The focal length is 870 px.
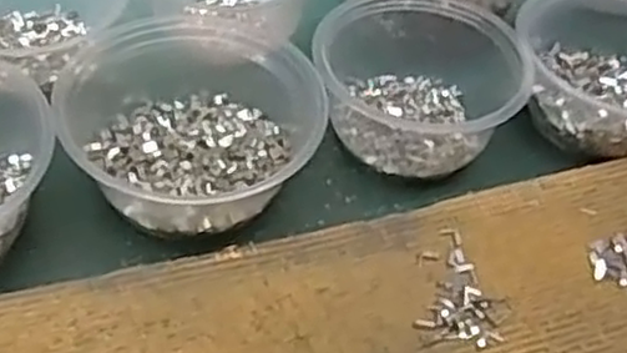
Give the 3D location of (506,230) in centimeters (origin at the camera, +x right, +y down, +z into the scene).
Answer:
(9.9, 2.7, 45.4)

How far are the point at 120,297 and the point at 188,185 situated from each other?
70 mm

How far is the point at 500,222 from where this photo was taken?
1.500 ft

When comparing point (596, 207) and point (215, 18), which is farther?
point (215, 18)

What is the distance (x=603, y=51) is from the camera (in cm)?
55.0

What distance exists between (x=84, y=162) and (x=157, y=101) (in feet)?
0.341

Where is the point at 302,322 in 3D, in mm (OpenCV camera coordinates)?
(-5, 69, 410)

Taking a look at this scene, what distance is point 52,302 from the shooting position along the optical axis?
1.305ft

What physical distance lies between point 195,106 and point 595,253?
22.5 centimetres

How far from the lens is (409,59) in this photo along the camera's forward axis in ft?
1.767

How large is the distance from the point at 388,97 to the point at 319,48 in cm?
6.5

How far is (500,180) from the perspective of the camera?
0.499 meters

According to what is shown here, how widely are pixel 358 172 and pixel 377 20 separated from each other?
0.390ft

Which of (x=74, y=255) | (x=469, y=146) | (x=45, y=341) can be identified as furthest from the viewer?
(x=469, y=146)

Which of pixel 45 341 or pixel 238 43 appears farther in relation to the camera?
pixel 238 43

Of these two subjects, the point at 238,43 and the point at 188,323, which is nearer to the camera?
the point at 188,323

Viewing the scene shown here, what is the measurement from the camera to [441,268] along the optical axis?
43.3 centimetres

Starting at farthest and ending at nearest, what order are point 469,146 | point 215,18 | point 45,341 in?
point 215,18 → point 469,146 → point 45,341

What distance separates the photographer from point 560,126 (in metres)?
0.496

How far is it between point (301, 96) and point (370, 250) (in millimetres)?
87

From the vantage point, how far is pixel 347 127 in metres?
0.490

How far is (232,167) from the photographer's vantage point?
44.8cm

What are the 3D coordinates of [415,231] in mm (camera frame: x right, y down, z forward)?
(52, 28, 448)
